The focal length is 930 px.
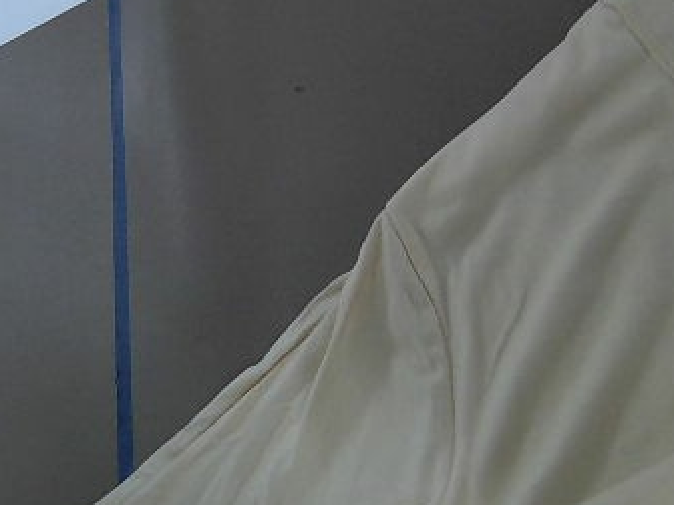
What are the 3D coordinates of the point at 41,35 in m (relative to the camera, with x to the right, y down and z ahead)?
(-0.187, -0.138, 0.568)

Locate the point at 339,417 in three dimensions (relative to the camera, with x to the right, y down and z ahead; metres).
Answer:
(0.000, 0.070, 0.401)

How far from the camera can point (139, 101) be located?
50.8cm

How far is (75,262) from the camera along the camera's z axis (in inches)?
19.94

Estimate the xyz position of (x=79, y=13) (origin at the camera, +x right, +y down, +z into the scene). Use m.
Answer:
(-0.158, -0.148, 0.553)

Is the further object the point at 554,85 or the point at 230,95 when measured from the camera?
the point at 230,95

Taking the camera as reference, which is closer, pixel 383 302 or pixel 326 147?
pixel 383 302

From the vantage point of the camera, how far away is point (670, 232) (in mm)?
350

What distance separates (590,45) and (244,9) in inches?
7.32

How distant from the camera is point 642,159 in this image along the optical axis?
0.360 meters

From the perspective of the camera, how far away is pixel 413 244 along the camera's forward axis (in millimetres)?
400

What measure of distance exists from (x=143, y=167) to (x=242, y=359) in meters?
0.128

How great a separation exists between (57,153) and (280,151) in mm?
163

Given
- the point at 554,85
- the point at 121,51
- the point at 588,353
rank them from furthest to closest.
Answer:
the point at 121,51 → the point at 554,85 → the point at 588,353

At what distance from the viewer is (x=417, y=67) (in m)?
0.420

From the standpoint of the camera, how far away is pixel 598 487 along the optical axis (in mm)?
344

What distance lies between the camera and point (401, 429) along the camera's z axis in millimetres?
386

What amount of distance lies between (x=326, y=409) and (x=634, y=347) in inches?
5.04

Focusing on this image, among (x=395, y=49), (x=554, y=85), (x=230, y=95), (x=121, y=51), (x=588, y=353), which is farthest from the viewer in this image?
(x=121, y=51)

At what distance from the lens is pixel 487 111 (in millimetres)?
398

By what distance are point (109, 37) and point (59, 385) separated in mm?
204

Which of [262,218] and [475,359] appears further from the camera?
[262,218]

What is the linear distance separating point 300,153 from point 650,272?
6.57 inches
